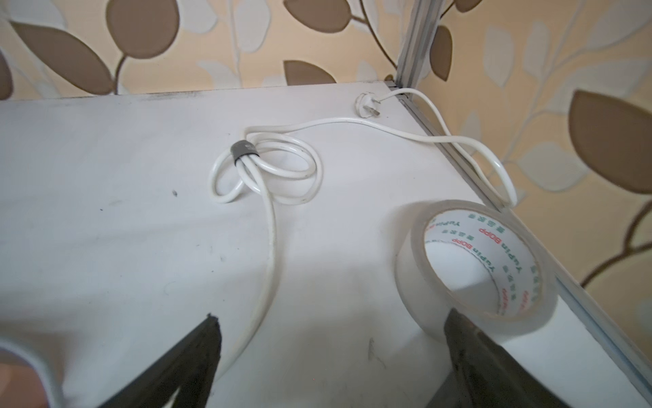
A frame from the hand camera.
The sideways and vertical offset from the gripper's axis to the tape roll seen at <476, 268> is 126 millimetres right and 52 millimetres down.
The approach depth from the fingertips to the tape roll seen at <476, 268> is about 94 millimetres.
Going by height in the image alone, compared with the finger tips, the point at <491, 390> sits lower.
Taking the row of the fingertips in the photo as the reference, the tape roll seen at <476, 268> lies above it.
